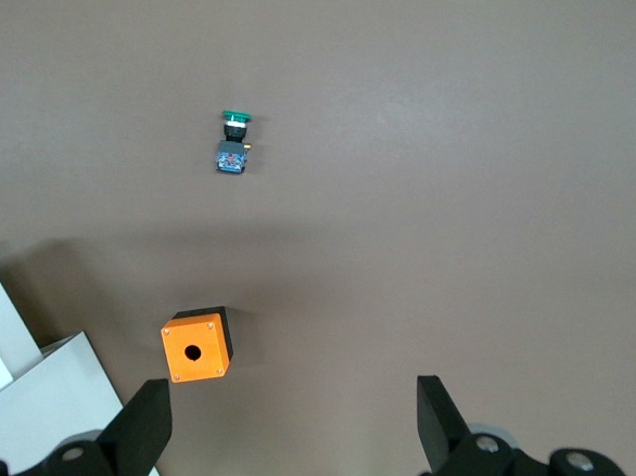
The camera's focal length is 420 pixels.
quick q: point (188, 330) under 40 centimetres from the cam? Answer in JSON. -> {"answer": false}
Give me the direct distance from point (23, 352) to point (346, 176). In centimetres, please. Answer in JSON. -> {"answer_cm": 46.2}
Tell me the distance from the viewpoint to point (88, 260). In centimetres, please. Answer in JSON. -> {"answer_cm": 59.9}
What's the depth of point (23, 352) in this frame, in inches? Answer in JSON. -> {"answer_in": 20.2}
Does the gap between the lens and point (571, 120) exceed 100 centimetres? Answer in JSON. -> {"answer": false}
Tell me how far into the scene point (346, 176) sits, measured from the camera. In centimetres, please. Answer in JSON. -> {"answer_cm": 57.6}
